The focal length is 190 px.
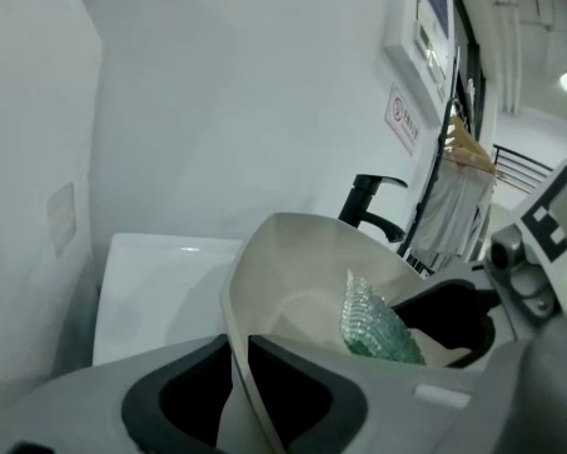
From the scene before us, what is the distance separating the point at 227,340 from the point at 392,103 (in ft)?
2.108

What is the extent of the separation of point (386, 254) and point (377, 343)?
0.639 ft

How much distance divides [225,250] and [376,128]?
0.466 metres

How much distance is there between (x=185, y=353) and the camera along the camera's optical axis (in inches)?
2.54

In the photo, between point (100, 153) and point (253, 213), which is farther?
point (253, 213)

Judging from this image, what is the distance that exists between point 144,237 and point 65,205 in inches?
3.90

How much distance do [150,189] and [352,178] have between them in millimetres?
419

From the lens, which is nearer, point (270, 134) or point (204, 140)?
point (204, 140)

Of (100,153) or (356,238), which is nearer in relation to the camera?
(100,153)

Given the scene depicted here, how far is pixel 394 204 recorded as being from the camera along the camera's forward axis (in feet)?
2.080

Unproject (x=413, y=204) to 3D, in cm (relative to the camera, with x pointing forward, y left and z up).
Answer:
(73.7, -53.5, 9.7)

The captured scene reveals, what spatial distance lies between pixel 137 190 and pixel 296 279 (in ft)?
0.774

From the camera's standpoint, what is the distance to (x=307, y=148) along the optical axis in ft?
1.120

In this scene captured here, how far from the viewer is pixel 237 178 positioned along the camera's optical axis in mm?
281

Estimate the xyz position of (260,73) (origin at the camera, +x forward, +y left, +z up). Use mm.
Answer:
(241, 22, 229)

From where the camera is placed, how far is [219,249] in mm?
249

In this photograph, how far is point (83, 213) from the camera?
0.141 metres

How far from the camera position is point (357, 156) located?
0.436 m

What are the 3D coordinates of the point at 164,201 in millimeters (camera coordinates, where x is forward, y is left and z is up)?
(225, 161, 38)

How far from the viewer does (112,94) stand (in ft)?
0.449

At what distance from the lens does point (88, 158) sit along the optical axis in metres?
0.137

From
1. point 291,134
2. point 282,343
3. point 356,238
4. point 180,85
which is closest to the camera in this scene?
point 282,343

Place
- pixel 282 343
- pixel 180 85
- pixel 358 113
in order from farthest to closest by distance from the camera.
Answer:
pixel 358 113 > pixel 180 85 > pixel 282 343
